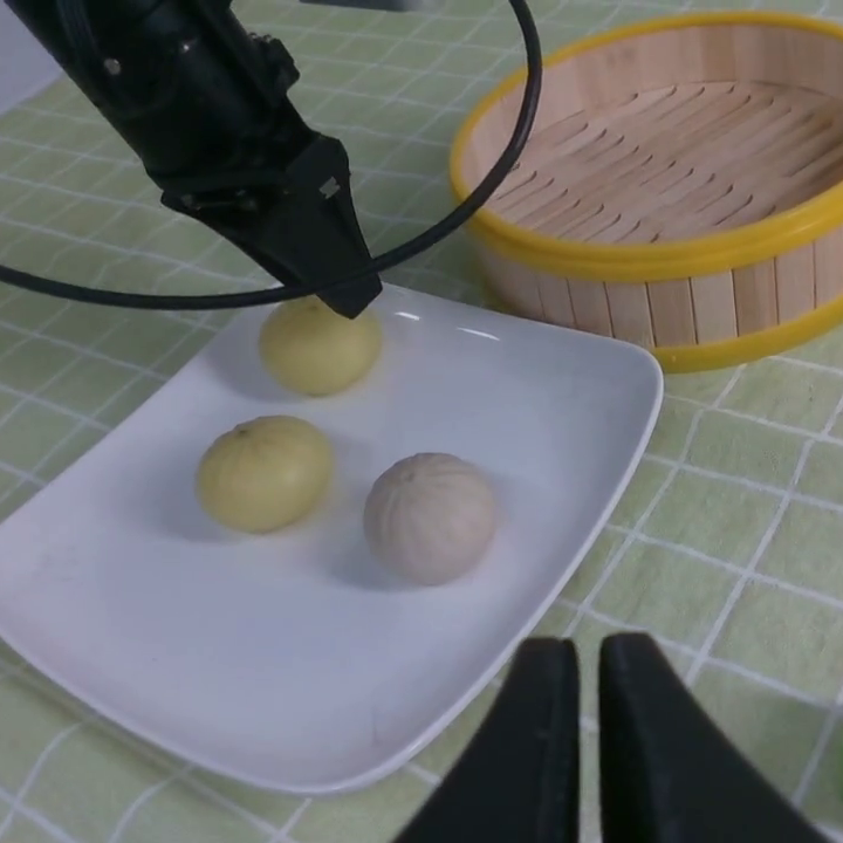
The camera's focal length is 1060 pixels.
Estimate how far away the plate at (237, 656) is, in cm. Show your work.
Physical size ≈ 24.2 cm
Edge pixels: (115, 722), (555, 327)
Size in pixels = √((555 - 115)² + (722 - 327)²) = 591 px
Distance from the camera = focal length × physical size / size in pixels = 1060 × 24.2 / 591 = 43.4 cm
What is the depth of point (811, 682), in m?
0.355
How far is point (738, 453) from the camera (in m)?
0.430
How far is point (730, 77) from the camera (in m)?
0.586
